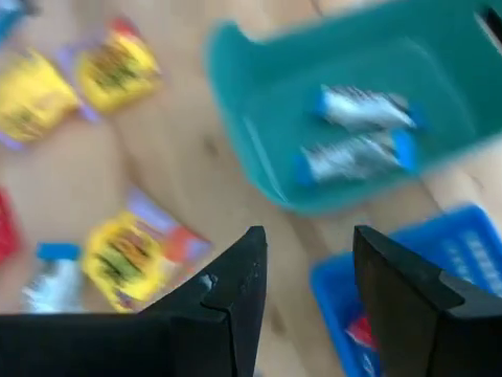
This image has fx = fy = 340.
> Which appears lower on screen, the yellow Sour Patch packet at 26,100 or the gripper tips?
the gripper tips
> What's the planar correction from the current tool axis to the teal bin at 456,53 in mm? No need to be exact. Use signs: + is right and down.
[126, -61]
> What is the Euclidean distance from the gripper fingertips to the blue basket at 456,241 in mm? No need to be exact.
160
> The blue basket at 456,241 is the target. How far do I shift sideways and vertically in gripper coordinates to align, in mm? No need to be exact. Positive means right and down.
[104, 59]
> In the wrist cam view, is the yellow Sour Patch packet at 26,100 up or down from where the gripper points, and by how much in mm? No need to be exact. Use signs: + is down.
-26
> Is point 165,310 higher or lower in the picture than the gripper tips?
lower
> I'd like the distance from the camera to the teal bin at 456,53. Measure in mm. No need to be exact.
273
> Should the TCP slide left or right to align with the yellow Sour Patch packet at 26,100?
left
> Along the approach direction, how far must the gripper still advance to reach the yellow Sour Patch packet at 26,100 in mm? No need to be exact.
189
